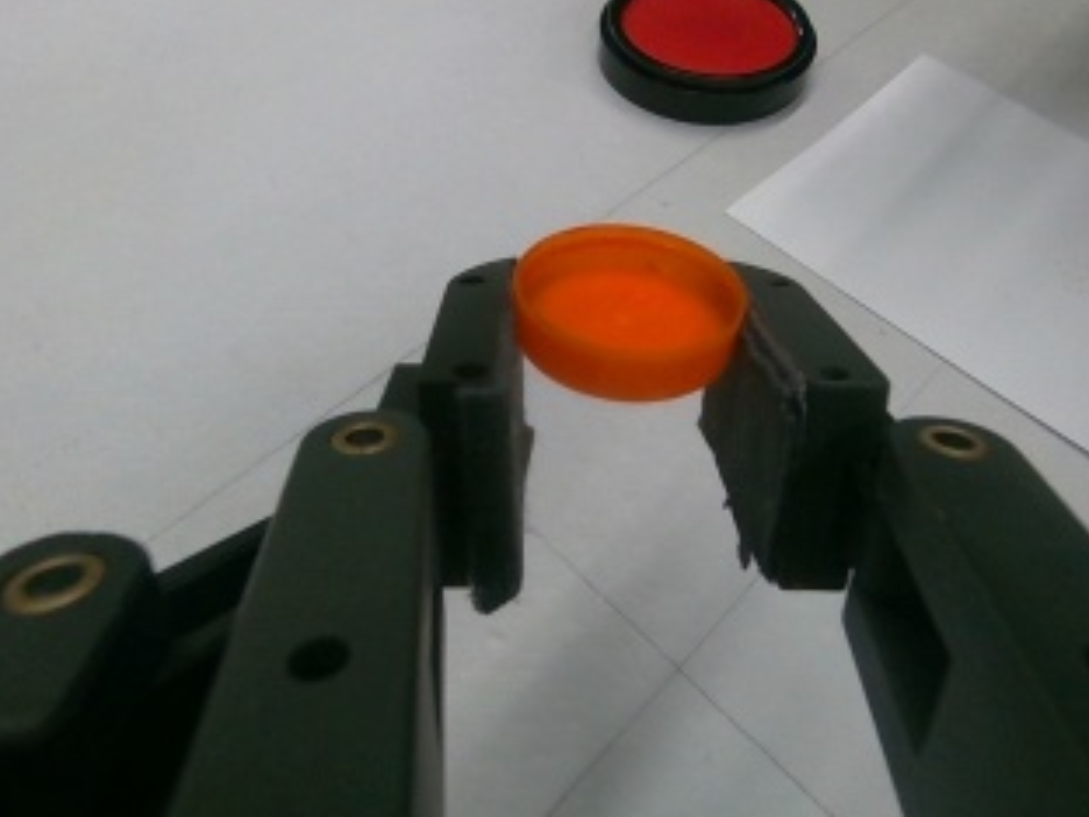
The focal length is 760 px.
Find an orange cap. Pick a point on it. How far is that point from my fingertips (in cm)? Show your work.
Where the fingertips would meet: at (599, 365), depth ≈ 10.8 cm
Orange cap: at (630, 308), depth ≈ 10.7 cm
Forward = object depth - fingertip depth = 10.7 - 10.8 = -0.1 cm
Right of the fingertips ≈ 0.4 cm
Down from the fingertips ≈ -0.8 cm
Total distance = √(forward² + right² + down²) = √((-0.1)² + 0.4² + (-0.8)²) = 0.9 cm
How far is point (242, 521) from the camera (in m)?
0.156
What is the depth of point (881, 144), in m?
0.230
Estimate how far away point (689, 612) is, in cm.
14.9
